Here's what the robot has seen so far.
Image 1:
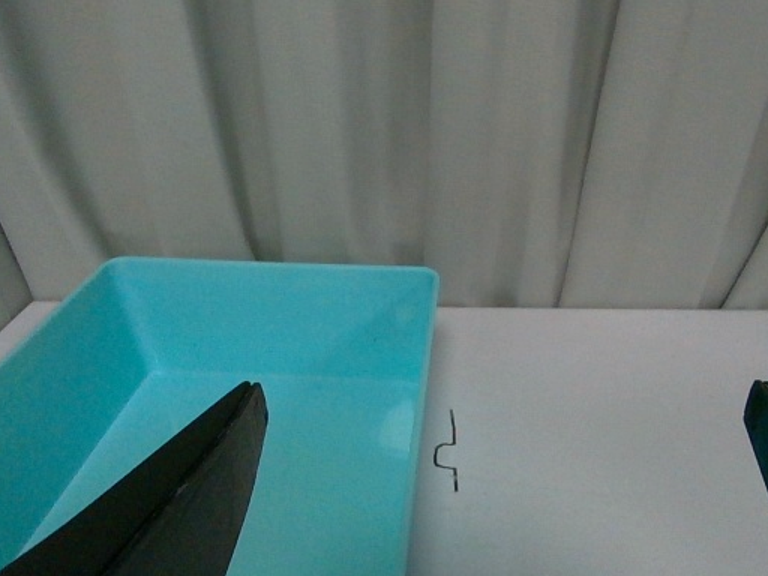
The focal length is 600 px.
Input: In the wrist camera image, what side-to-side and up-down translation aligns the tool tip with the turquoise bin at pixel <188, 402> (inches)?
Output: Left: 7.8in and down: 9.7in.
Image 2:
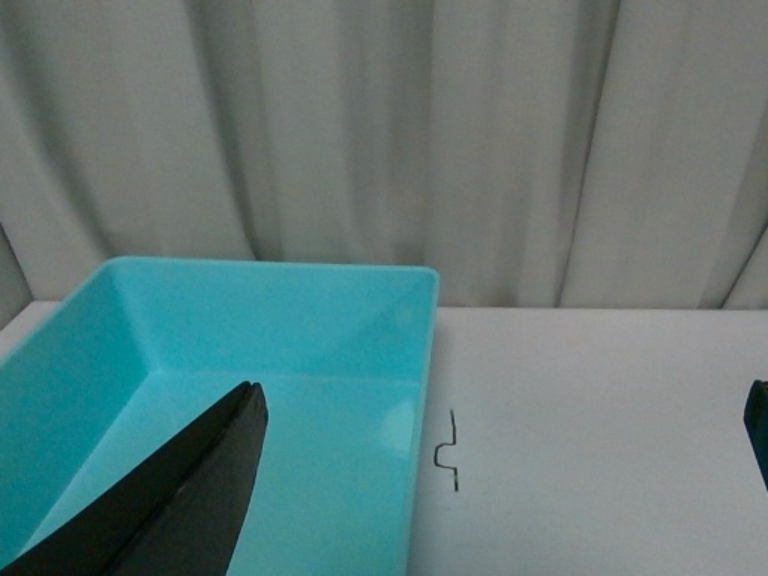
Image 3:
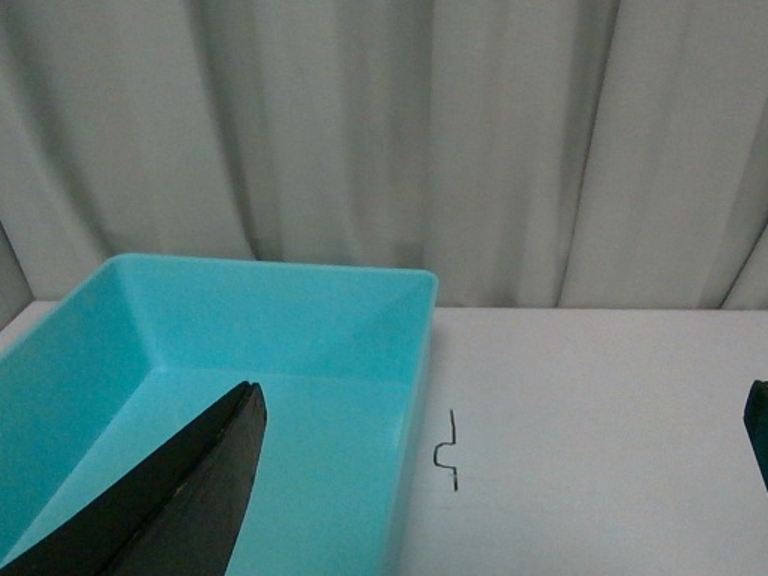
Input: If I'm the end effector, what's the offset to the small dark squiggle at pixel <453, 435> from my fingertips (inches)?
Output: Left: 0.0in, down: 9.9in and forward: 9.0in.
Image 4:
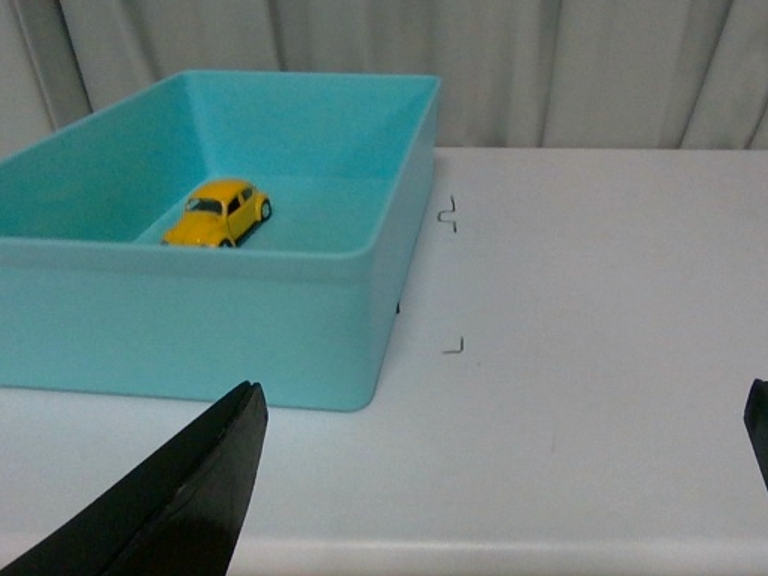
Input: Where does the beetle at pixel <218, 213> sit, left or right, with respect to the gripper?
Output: Left.
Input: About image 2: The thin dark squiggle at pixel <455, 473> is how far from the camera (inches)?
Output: Around 15.7in.
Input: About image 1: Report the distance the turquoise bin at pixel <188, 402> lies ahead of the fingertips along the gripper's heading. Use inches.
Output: Around 10.2in.
